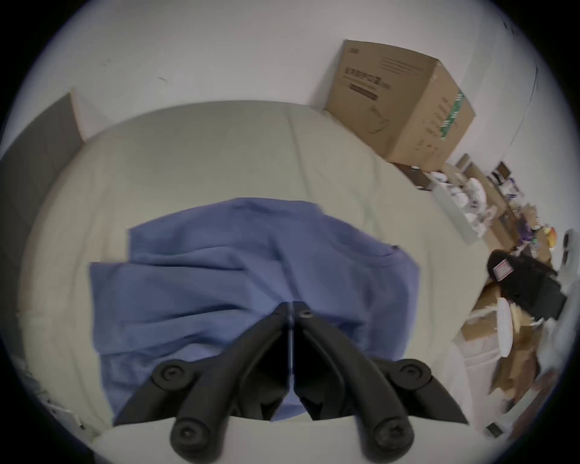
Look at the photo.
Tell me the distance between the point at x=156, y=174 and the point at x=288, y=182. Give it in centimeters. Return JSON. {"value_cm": 31.3}
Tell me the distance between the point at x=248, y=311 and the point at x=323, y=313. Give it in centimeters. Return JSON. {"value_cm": 9.4}
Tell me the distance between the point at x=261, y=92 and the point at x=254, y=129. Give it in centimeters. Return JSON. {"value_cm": 47.2}
